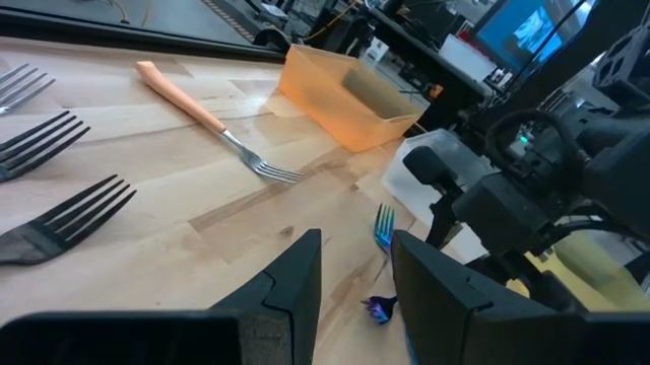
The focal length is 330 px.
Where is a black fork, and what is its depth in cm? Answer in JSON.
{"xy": [25, 151], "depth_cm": 20.0}
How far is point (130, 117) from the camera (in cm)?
28.1
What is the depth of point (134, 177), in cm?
23.6
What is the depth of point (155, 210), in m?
0.23
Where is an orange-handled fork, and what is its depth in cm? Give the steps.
Location: (152, 76)
Endpoints: (135, 66), (291, 183)
Span in pixels = √((291 − 135)² + (183 − 66)²) = 195 px
Physical span ≈ 19.4 cm
Depth = focal length × physical span / span in pixels = 330 × 19.4 / 195 = 32.8 cm
